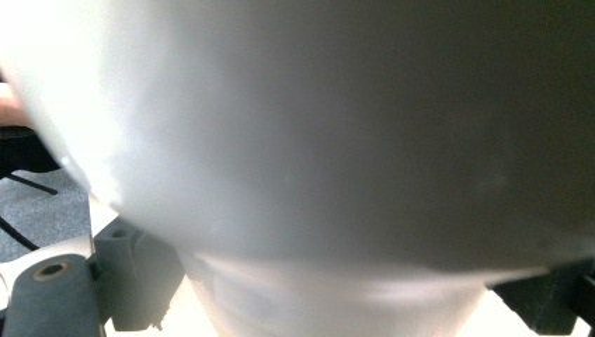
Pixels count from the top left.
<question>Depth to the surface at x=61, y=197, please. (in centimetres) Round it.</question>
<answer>139 cm</answer>
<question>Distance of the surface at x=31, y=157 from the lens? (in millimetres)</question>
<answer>1276 mm</answer>
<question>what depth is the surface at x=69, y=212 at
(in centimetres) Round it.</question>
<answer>132 cm</answer>
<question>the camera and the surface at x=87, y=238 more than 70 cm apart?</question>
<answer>no</answer>
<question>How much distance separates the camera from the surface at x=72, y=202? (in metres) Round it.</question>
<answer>1.37 m</answer>
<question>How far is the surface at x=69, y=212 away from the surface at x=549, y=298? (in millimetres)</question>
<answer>1638 mm</answer>
